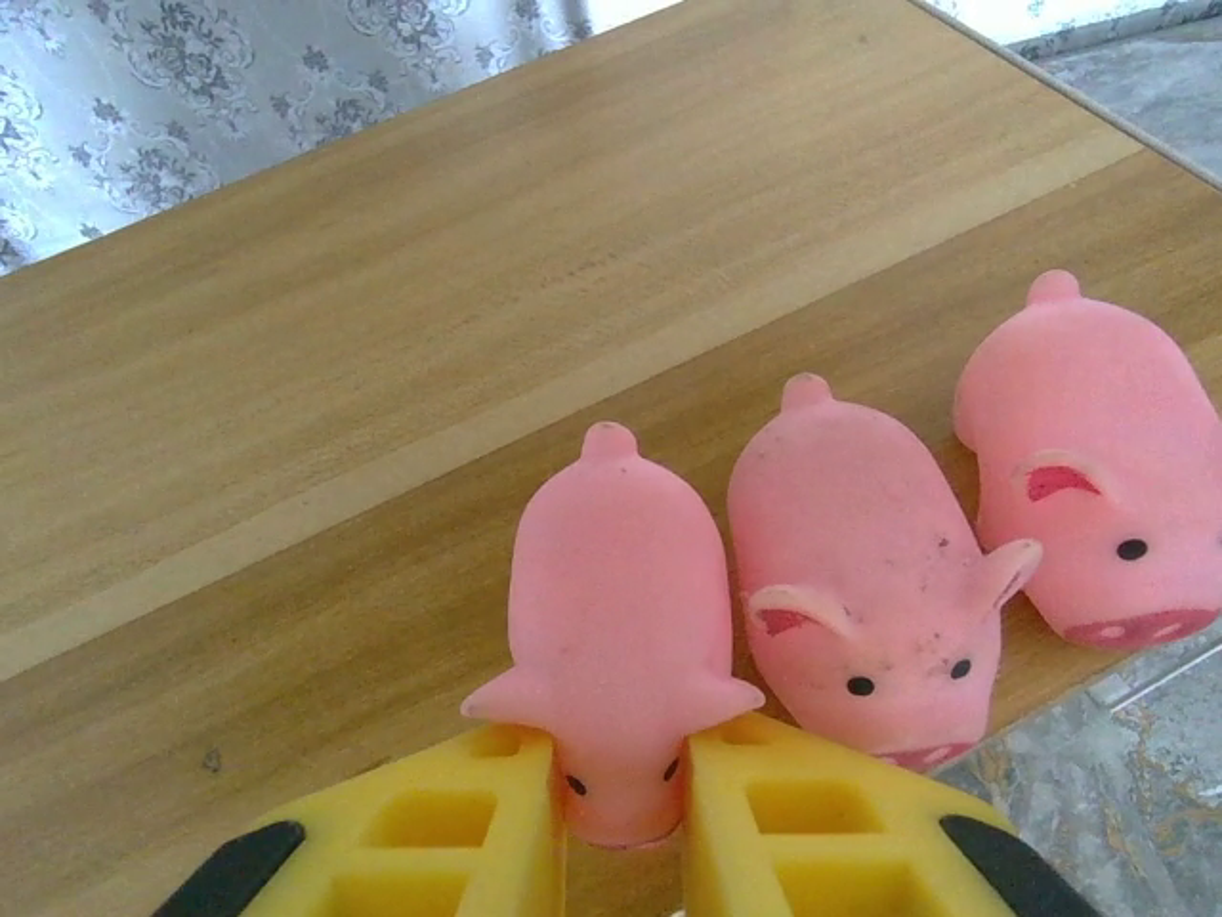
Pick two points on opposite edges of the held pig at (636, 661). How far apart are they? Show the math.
Actual size: about 3.1 cm
Opposite edges: (514, 557), (712, 725)
Size in pixels = sqrt((712 - 514)^2 + (725 - 557)^2) = 260 px
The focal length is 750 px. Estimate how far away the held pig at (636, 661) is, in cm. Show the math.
Distance = focal length * actual size / size in pixels = 750 * 3.1 / 260 = 8.9 cm
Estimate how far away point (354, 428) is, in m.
0.14
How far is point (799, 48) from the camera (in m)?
0.19
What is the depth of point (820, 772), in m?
0.07
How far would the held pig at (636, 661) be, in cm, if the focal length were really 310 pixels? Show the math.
Distance = focal length * actual size / size in pixels = 310 * 3.1 / 260 = 3.7 cm
